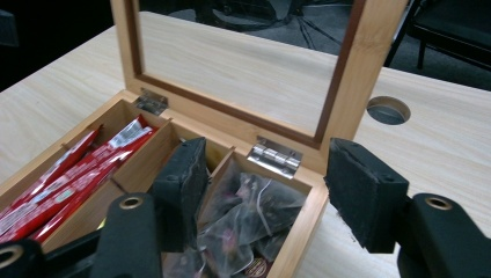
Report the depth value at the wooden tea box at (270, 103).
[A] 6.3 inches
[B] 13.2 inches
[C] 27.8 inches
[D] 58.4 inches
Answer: [B]
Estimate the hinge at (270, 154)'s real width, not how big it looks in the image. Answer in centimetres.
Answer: 1.9 centimetres.
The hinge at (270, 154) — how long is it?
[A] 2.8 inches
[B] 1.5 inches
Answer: [B]
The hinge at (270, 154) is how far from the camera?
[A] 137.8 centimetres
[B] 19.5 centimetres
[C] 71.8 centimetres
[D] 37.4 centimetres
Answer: [B]
